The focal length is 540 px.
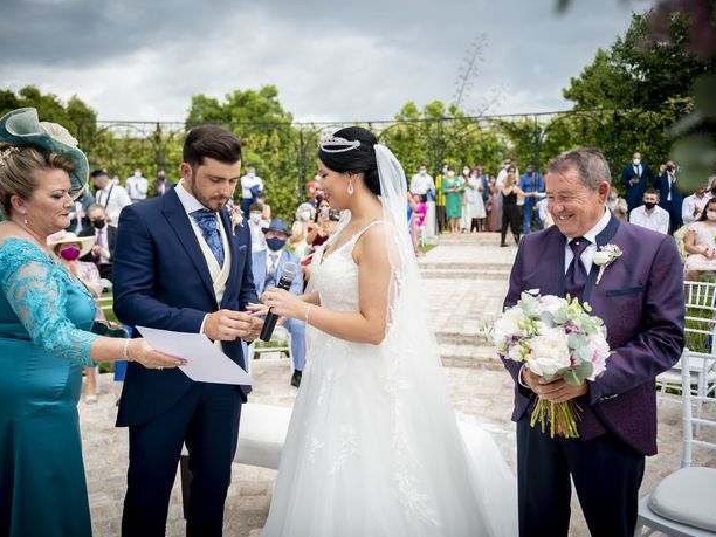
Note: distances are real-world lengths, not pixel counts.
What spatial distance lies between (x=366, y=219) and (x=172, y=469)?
1.48 m

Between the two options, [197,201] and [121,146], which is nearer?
[197,201]

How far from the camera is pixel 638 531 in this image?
248 cm

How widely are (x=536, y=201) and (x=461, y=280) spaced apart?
5.09m

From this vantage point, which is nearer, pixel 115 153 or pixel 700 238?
pixel 700 238

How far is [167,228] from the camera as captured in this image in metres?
2.47

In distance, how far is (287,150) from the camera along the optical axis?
1926 cm

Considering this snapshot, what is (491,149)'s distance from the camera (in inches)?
808

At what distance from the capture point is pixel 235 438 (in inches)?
111

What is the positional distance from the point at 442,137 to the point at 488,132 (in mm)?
1618

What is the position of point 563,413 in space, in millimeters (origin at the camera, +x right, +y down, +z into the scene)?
(852, 602, 2256)

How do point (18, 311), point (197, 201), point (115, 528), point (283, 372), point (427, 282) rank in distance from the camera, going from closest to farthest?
1. point (18, 311)
2. point (197, 201)
3. point (115, 528)
4. point (283, 372)
5. point (427, 282)

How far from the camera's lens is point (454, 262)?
13.2 metres

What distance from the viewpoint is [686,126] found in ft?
2.72

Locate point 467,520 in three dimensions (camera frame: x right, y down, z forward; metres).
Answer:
(0.52, 1.20, 2.59)

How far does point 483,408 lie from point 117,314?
4.24m

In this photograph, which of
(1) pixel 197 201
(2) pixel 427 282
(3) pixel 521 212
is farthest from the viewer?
(3) pixel 521 212

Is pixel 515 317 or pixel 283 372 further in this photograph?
pixel 283 372

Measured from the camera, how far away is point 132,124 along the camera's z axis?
17.4 meters

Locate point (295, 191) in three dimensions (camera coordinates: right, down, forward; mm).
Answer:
(-2234, -2757, 19216)

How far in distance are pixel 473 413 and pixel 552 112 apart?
43.4 ft

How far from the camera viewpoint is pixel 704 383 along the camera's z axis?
160 inches

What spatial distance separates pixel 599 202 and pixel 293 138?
57.8 feet
